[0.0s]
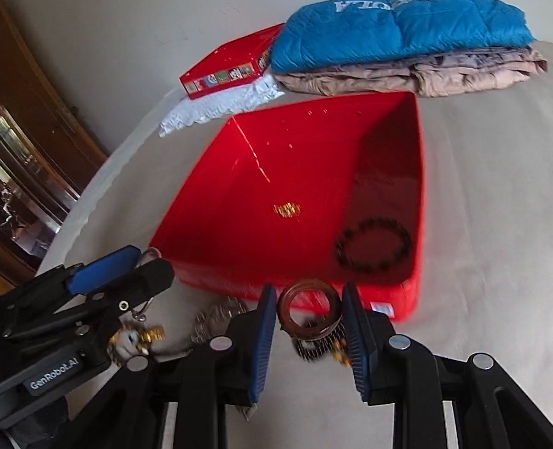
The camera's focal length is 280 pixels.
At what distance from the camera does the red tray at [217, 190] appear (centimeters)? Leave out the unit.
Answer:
36.5
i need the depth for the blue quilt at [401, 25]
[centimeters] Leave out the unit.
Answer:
33.1
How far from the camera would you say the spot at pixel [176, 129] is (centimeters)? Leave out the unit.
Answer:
61.7
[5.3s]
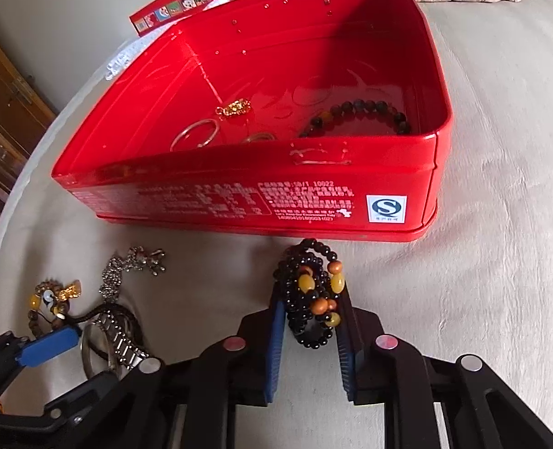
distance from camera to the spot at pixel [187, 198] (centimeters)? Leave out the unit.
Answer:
13.1
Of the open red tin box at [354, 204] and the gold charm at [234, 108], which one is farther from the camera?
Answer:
gold charm
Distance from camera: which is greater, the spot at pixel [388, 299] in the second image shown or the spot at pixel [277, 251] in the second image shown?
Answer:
spot at pixel [277, 251] in the second image shown
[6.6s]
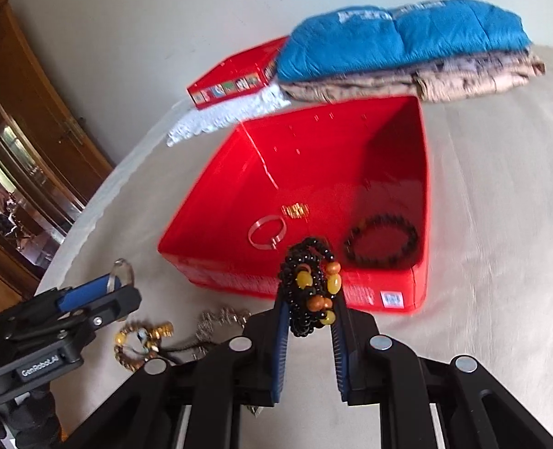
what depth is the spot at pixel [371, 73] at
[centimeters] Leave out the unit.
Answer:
41.9
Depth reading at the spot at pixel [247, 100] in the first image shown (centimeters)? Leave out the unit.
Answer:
51.9
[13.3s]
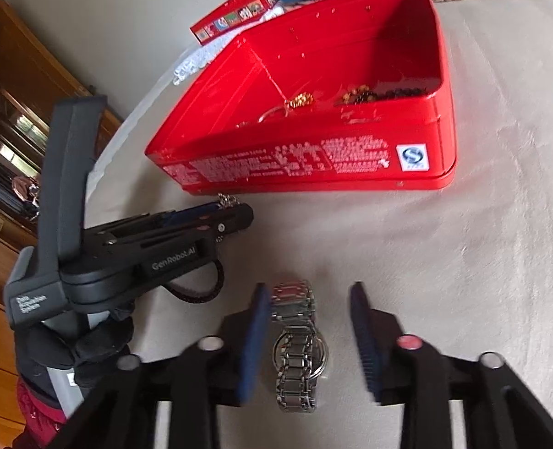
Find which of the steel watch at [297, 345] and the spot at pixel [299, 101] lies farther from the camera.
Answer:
spot at pixel [299, 101]
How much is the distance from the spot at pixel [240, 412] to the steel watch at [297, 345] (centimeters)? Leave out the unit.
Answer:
6.7
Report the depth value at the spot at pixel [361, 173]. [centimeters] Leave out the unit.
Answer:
15.9
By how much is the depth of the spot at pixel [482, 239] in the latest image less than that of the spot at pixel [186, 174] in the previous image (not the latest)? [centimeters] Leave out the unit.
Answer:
38.5
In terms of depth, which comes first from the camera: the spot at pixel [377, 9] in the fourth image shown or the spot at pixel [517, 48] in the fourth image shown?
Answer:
spot at pixel [517, 48] in the fourth image shown
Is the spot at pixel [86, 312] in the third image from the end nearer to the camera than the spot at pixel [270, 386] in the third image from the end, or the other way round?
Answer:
spot at pixel [270, 386] in the third image from the end
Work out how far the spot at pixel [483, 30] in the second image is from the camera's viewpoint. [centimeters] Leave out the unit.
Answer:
18.0
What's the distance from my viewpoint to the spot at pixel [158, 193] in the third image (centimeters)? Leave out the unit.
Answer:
50.6
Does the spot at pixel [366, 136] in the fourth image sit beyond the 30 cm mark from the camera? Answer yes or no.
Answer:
no
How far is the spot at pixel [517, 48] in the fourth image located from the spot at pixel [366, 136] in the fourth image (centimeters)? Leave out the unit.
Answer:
21.9
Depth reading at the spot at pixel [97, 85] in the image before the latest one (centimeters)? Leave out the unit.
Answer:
104.5
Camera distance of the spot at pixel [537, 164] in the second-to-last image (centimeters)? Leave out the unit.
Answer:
20.9
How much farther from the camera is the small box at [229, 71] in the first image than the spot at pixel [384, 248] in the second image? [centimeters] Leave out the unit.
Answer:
42.7
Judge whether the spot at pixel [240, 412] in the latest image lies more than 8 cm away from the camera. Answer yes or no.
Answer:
yes
